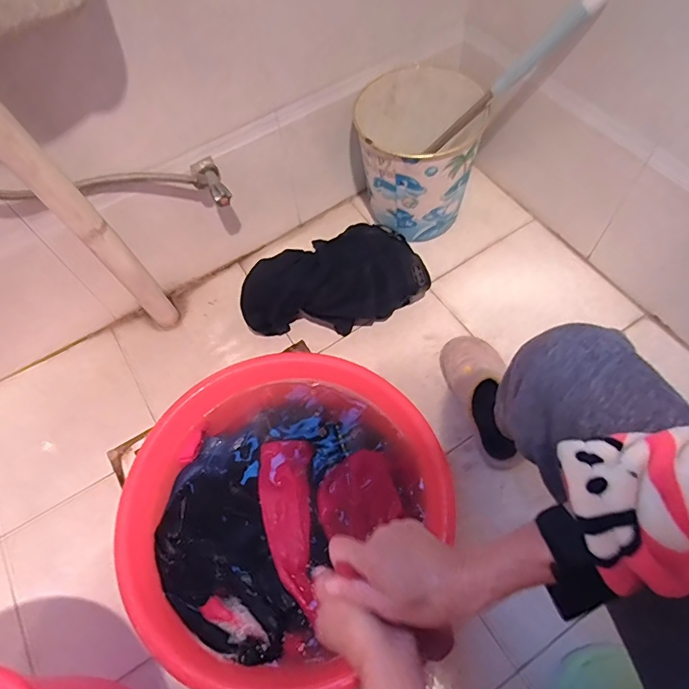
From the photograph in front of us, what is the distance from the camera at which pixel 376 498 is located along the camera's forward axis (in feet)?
2.31

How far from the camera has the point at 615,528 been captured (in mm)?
316

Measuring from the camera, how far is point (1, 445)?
0.90 metres

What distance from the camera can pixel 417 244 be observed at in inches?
41.21

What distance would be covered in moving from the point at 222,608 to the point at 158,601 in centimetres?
8.9

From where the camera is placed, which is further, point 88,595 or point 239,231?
point 239,231

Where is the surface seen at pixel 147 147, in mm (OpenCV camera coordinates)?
(-319, -320, 755)

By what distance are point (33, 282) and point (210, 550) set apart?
57.5 cm

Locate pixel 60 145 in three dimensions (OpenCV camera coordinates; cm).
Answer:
(-40.8, -28.5, 66.8)

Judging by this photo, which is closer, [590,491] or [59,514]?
[590,491]

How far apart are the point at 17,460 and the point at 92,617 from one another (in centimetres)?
34.9

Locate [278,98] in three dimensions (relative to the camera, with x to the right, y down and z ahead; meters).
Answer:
(-0.118, -0.440, 0.834)

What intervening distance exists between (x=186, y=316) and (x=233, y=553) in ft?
1.73

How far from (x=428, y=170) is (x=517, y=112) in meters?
0.26

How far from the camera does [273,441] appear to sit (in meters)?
0.76

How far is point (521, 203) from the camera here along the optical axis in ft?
3.54

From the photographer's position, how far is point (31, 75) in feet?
1.94

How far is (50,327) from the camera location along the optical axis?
93.0 centimetres

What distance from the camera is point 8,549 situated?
2.628ft

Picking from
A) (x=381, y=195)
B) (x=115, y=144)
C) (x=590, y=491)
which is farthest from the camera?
(x=381, y=195)

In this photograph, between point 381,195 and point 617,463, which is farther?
point 381,195

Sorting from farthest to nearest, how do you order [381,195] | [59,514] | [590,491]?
[381,195] → [59,514] → [590,491]

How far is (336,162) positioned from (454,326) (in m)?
0.45
